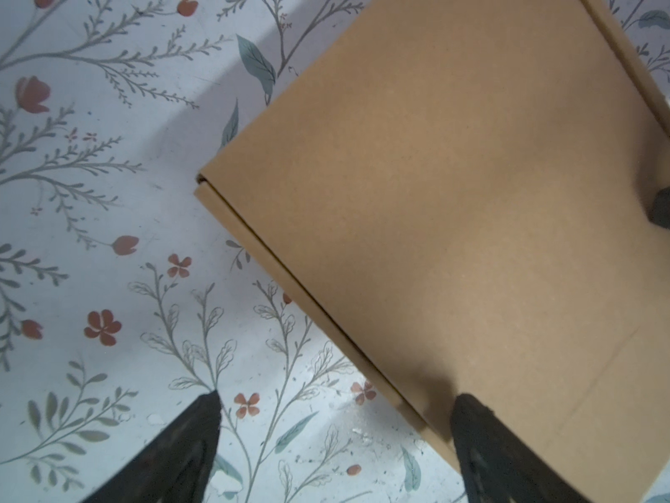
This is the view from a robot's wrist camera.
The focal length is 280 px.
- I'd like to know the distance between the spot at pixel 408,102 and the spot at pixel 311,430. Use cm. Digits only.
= 15.2
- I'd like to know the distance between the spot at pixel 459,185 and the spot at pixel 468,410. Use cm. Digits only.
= 7.0
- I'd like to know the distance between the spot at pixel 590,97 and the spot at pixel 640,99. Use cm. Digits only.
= 2.1
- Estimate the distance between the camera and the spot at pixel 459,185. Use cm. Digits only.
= 10.2
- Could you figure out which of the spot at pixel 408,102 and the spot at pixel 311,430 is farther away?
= spot at pixel 311,430
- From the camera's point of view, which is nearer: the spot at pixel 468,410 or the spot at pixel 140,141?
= spot at pixel 468,410
